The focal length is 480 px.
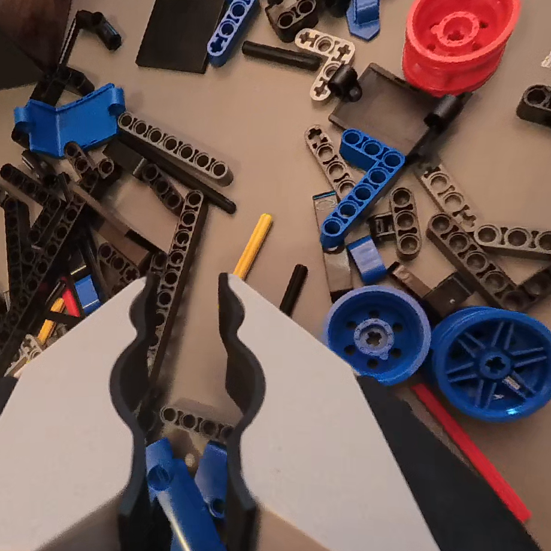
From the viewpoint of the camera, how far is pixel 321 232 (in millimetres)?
164

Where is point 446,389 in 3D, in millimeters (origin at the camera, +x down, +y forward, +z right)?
(33, 142, 45)

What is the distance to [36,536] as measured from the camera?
0.06m

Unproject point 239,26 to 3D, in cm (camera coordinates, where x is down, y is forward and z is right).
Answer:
(-9.4, 20.0, -1.8)

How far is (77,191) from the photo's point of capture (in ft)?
0.56

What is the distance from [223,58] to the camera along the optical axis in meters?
0.20

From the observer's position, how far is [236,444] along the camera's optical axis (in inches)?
3.03

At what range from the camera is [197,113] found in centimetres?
20.2

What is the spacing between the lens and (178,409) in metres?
0.17

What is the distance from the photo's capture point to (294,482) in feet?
0.23

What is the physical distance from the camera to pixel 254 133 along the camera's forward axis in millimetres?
196
